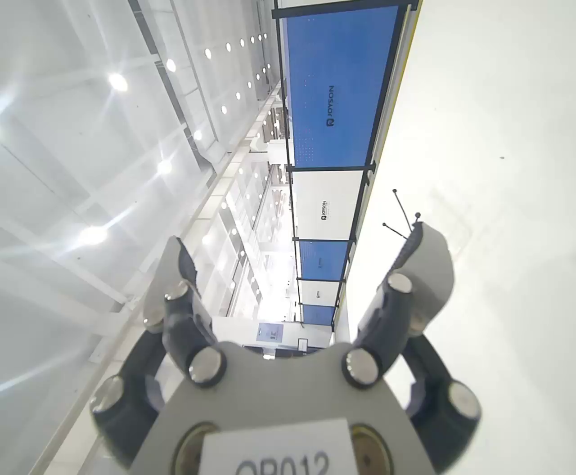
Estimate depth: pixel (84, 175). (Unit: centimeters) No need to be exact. Approximately 232 cm.
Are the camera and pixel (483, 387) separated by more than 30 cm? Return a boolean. false
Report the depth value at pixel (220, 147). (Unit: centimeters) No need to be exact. It's about 448 cm away.
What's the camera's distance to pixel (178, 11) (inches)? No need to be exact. 120 in from the camera.
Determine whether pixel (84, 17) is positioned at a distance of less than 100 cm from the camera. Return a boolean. false
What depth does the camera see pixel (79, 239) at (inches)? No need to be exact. Depth: 92 in.
